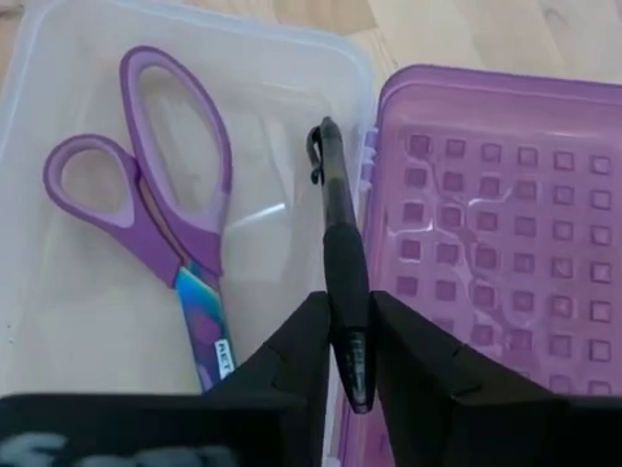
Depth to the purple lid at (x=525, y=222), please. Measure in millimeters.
Approximately 190 mm.
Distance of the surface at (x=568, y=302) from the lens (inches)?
Roughly 7.3 in.
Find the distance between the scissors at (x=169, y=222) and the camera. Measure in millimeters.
170 mm from the camera.
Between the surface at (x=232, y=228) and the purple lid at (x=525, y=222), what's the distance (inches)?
I'd say 5.2 in.
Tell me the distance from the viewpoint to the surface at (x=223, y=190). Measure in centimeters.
Depth: 18.0 cm.
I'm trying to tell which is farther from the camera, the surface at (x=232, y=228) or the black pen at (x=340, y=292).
That would be the surface at (x=232, y=228).
